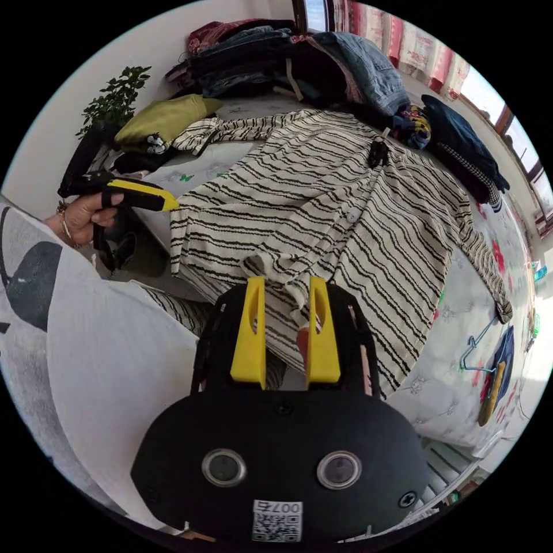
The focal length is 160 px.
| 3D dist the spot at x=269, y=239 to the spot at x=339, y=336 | 16.5 cm. |
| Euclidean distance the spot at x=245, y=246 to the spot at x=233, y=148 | 30.4 cm. |
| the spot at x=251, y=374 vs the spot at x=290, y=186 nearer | The spot at x=251, y=374. |
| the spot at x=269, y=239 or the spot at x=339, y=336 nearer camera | The spot at x=339, y=336. |
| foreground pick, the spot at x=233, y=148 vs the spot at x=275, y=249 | The spot at x=275, y=249. |
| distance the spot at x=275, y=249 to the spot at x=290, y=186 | 11.3 cm. |
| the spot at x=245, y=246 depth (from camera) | 21.2 cm. |
